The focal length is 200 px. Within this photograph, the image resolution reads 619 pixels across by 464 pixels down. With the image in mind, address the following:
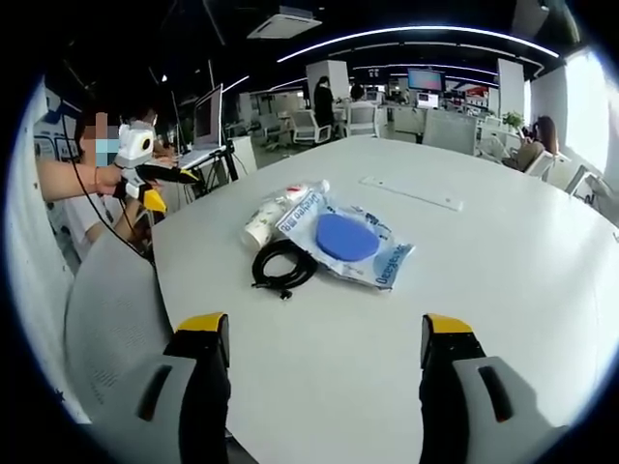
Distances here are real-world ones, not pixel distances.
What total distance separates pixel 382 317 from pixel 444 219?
272 millimetres

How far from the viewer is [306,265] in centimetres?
31.9

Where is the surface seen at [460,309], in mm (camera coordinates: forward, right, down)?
(214, 195, 116)

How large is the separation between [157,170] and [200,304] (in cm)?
27.5

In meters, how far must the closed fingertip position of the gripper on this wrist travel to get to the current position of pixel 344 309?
0.14

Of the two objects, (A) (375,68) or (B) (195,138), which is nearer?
(B) (195,138)

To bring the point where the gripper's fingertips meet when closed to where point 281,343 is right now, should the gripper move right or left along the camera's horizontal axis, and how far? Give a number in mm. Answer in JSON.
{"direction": "left", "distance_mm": 58}

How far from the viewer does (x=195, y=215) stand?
55.9 centimetres

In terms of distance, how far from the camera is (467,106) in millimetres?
3680

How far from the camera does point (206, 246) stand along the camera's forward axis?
1.348 ft

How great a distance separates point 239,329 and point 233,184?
62.0cm

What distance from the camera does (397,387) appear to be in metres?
0.15

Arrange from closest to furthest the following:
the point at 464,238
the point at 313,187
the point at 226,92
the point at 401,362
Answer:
1. the point at 401,362
2. the point at 464,238
3. the point at 313,187
4. the point at 226,92

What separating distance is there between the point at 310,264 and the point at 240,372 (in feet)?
0.65

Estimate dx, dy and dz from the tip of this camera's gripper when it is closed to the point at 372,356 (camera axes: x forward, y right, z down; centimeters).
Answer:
(6.7, 5.0, 9.5)

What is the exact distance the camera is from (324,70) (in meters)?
4.48

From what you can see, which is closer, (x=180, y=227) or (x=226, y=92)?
(x=180, y=227)

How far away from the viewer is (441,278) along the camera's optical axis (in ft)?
0.87

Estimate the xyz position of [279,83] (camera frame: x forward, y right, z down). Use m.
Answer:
(4.737, -1.158, -4.086)

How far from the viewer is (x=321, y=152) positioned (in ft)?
3.02

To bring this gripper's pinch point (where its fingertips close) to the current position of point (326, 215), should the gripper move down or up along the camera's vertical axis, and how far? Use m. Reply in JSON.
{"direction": "up", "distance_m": 0.075}

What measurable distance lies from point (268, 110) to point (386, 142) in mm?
5159

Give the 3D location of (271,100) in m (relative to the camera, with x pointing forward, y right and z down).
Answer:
(4.842, -1.353, -3.543)

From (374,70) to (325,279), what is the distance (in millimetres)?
3796

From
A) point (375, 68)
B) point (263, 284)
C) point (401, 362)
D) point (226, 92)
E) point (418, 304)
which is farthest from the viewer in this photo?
point (226, 92)

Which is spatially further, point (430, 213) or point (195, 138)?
point (195, 138)

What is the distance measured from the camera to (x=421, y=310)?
9.09 inches
